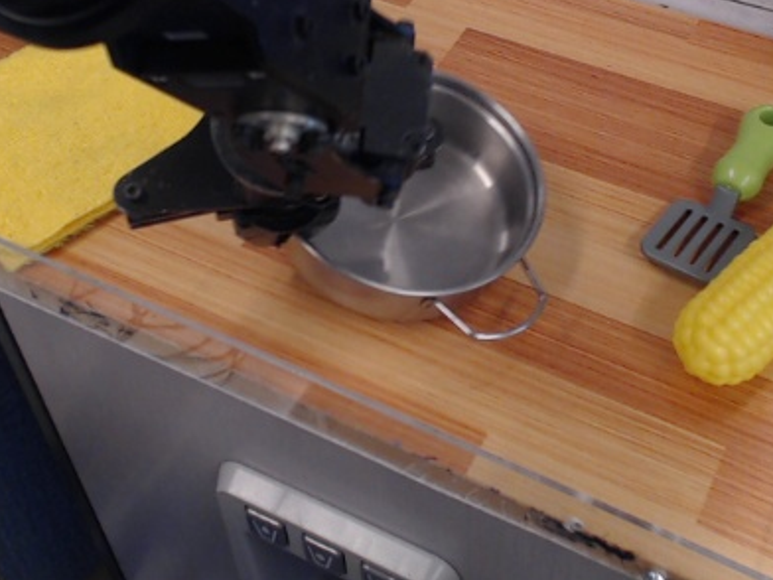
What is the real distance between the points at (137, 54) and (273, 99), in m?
0.029
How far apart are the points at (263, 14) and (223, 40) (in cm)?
1.6
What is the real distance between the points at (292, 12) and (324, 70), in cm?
1.6
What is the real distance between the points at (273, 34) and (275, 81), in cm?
1.7
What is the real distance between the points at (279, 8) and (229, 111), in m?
0.039
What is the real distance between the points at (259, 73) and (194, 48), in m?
0.014
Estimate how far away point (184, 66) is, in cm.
23.2
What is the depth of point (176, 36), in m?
0.228
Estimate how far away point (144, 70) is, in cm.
23.7
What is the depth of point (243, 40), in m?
0.228
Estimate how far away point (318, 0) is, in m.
0.240
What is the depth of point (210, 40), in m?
0.231
